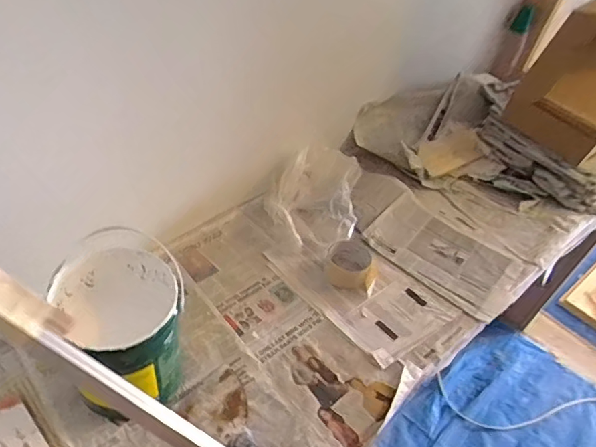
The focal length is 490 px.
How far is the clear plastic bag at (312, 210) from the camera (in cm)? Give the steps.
Opposite edges: (319, 147), (319, 260)
Real size ~ 23.2 cm
Size in pixels = 260 - 147 = 113 px
Distance = focal length * real size / size in pixels = 490 * 23.2 / 113 = 100.6 cm
